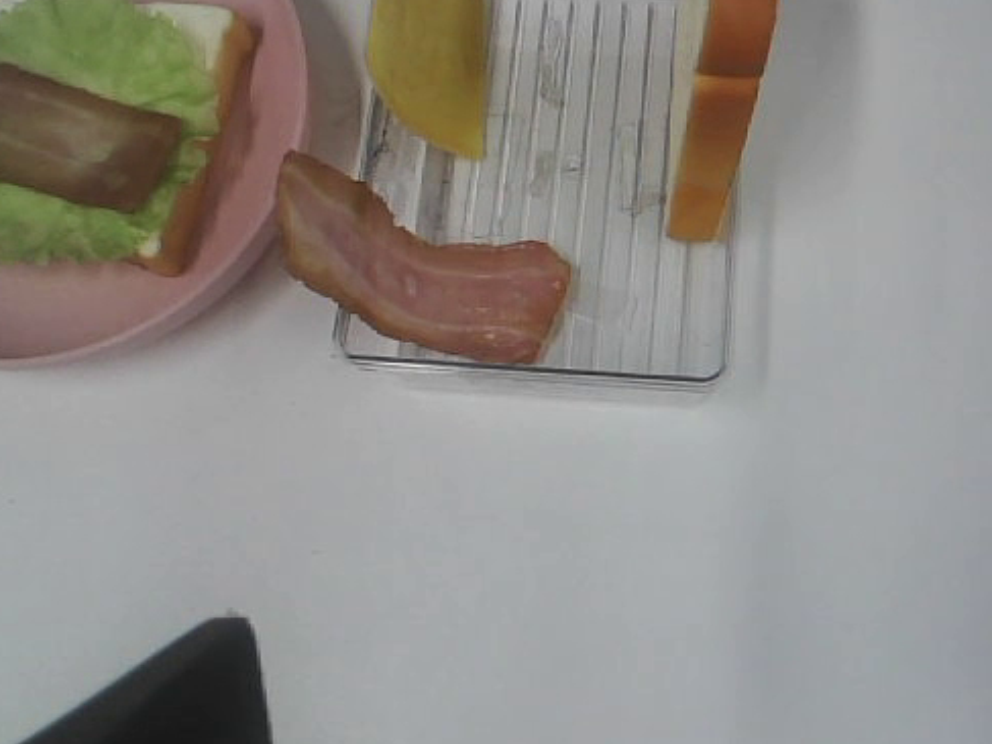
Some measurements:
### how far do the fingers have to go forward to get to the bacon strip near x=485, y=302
Roughly 0.269 metres ahead of the tips.

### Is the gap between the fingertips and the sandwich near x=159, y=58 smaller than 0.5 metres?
Yes

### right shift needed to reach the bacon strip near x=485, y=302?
No

